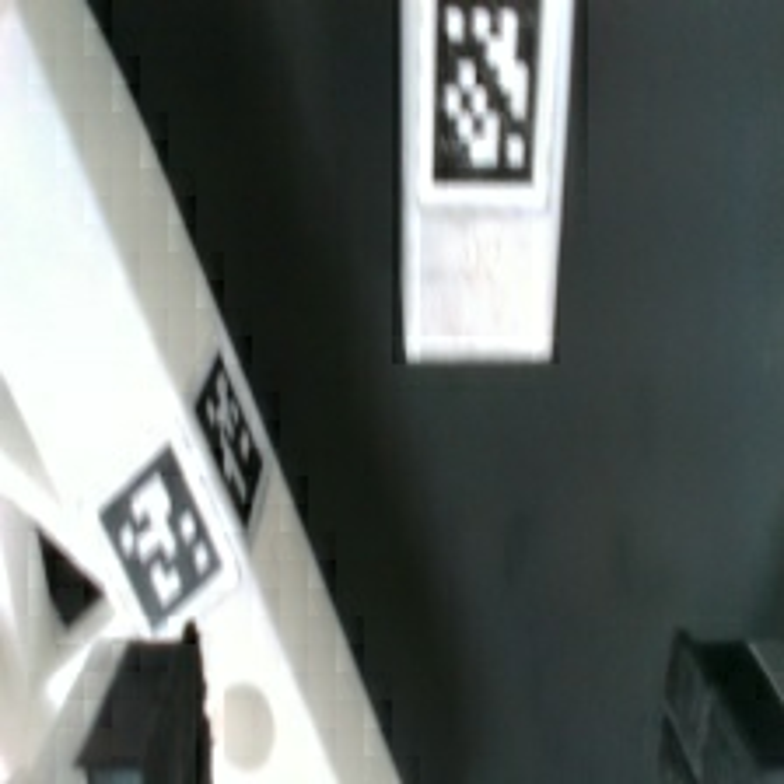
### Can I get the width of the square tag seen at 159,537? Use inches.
roughly 0.7 in

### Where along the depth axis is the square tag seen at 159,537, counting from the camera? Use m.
roughly 0.121 m

